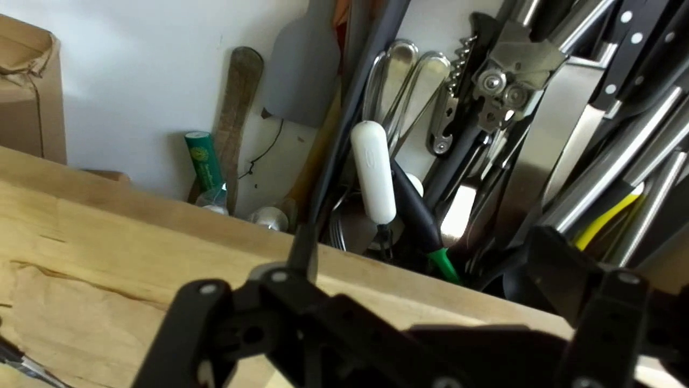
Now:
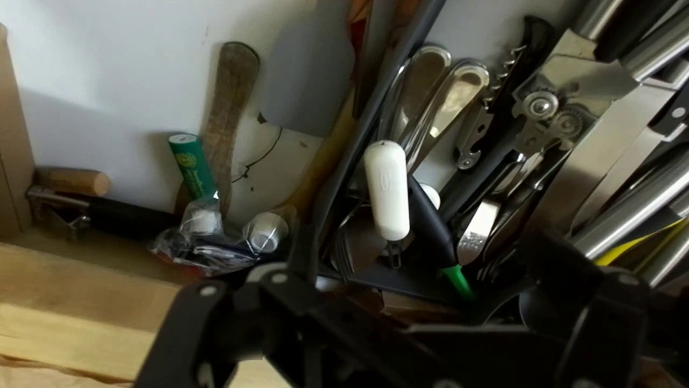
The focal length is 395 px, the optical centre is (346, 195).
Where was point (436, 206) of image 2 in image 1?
[419, 192]
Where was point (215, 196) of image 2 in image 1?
[223, 188]
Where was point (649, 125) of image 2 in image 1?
[589, 102]
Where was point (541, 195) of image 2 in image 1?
[510, 174]
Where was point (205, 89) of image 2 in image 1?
[218, 90]
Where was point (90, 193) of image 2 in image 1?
hidden
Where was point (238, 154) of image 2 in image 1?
[244, 150]
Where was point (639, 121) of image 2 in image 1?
[580, 100]
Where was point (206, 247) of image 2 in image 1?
hidden
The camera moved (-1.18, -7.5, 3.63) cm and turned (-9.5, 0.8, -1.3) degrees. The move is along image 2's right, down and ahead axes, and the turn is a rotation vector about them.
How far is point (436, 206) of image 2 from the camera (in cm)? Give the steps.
Match in image 1: (419, 192)
Lens distortion: small
With the camera's turn undone = (419, 192) rotated by (9.5, -0.8, 1.3) degrees = (415, 128)
Parallax in y = 128 - 206 = -78 px
Pixels from centre = 128 - 195 = -67 px
Depth = (focal length × move down - pixels from centre × move ahead) / parallax = (395 × (-7.5) - (-67) × 3.63) / (-78) = (-2962.5 - (-243.21)) / (-78) = -2719.29 / (-78) = 34.9 cm
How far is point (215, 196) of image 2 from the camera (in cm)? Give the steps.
Match in image 1: (223, 188)
Lens distortion: small
With the camera's turn undone = (223, 188) rotated by (9.5, -0.8, 1.3) degrees = (216, 119)
Parallax in y = 119 - 196 = -77 px
Pixels from centre = 119 - 195 = -76 px
Depth = (focal length × move down - pixels from centre × move ahead) / parallax = (395 × (-7.5) - (-76) × 3.63) / (-77) = (-2962.5 - (-275.88)) / (-77) = -2686.62 / (-77) = 34.9 cm
